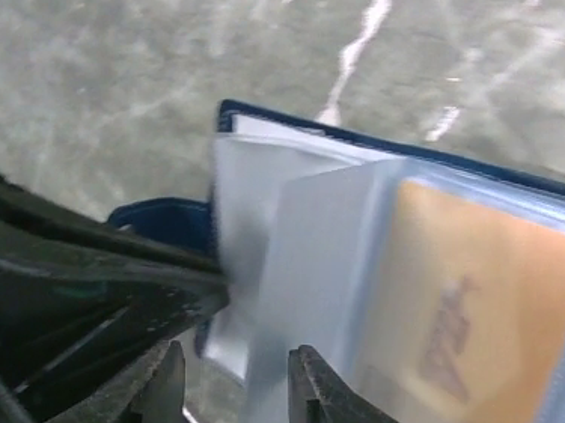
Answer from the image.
What about the tan-gold credit card at <488, 316>, within 4 centimeters of the jaw tips?
Answer: no
